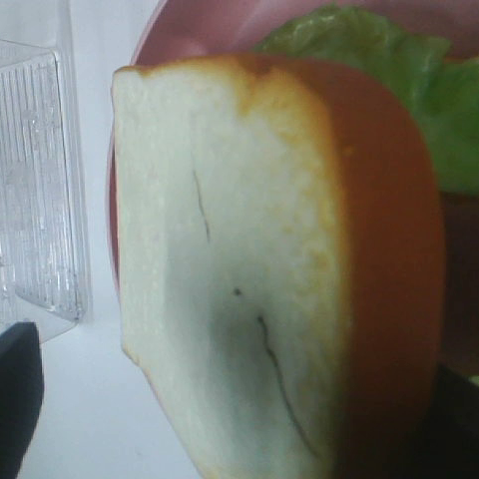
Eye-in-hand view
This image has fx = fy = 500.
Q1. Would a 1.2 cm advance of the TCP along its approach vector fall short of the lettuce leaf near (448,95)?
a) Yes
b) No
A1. a) Yes

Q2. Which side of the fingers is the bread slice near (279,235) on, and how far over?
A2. right by 1.6 cm

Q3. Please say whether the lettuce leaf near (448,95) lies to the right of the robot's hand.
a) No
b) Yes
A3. b) Yes

